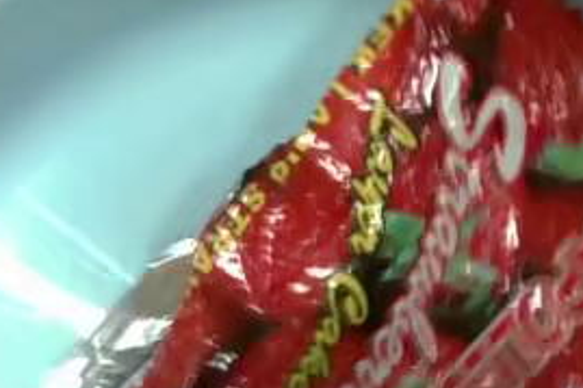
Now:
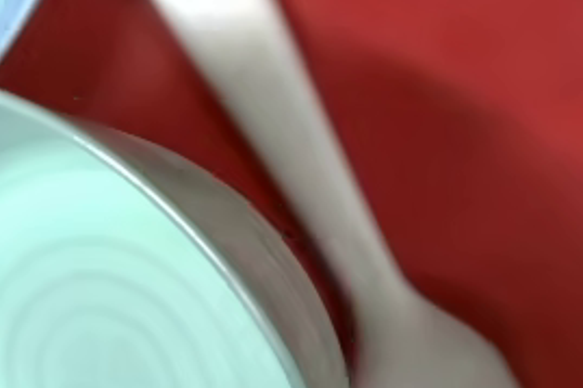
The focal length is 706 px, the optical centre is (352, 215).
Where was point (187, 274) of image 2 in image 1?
out of view
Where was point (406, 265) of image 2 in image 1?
out of view
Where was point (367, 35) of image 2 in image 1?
out of view
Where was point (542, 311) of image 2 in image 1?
out of view
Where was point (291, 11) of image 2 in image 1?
out of view
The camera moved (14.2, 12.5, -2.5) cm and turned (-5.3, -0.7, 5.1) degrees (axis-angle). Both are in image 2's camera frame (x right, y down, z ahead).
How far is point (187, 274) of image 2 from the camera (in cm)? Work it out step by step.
In image 1: out of view, so can't triangulate
Depth by eye ≈ 13.7 cm
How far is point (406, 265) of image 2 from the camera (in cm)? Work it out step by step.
In image 1: out of view, so can't triangulate
Depth by eye ≈ 15.3 cm
